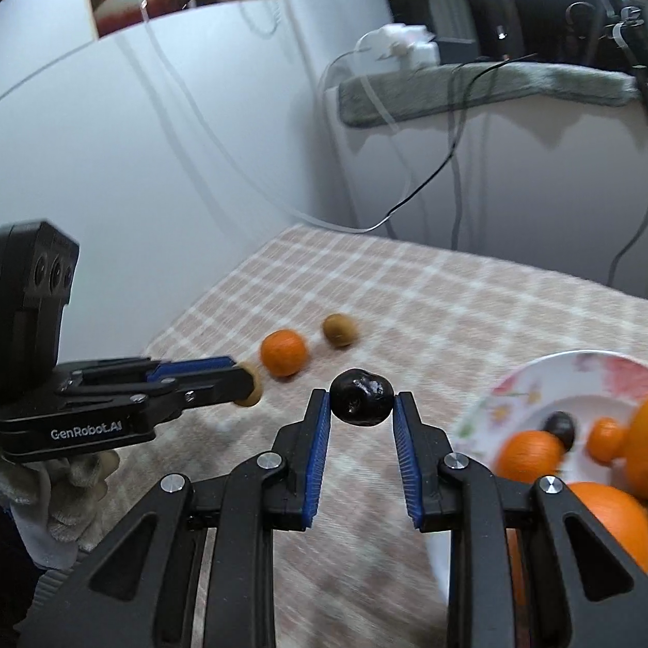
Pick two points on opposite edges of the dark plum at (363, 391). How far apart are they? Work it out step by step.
Actual size ≈ 2.1 cm
Edges: (351, 424), (370, 373)
Size in the image = √((370 - 351)² + (424 - 373)²) = 54 px
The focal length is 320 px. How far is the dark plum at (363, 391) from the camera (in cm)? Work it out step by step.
Distance from the camera = focal length · actual size / size in the image = 320 · 2.1 / 54 = 12.4 cm
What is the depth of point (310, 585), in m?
0.130
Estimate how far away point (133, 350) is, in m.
0.333
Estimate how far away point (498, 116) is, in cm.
31.5
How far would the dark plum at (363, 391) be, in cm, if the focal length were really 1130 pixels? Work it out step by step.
Distance from the camera = focal length · actual size / size in the image = 1130 · 2.1 / 54 = 43.9 cm
